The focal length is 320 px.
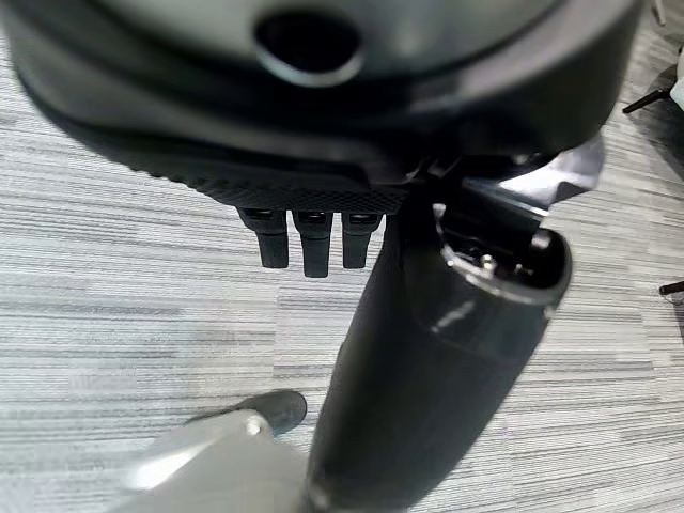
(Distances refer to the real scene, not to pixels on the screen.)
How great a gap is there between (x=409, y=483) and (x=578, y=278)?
34.79 inches

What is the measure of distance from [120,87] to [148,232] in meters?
0.579

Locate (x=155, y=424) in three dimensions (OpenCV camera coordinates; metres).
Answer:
(-0.302, 0.233, 0.484)

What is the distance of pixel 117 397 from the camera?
18.85 inches

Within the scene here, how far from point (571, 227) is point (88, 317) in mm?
1019

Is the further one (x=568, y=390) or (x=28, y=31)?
(x=568, y=390)

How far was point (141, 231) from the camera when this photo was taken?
53.1cm

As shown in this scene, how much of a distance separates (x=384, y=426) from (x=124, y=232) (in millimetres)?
599

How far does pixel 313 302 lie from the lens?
580 millimetres

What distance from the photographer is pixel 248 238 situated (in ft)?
1.879

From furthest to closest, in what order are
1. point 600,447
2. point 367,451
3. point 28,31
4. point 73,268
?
point 600,447, point 73,268, point 367,451, point 28,31

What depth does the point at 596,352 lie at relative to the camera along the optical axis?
0.756 m

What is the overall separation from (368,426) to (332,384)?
0.018m

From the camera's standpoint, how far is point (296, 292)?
0.574 metres

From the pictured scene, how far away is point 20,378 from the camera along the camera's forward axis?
45.2 cm

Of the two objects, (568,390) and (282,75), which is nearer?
(282,75)

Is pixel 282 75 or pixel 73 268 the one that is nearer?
pixel 282 75

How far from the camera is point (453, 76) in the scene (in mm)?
47

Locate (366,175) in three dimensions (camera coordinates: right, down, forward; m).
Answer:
(0.002, -0.018, 0.063)

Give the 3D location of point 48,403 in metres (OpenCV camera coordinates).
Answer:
(-0.439, 0.192, 0.455)

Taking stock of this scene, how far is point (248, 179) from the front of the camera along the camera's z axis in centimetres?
6.5

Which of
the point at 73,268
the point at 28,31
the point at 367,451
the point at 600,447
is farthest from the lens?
the point at 600,447

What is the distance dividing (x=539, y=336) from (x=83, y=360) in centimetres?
61.8
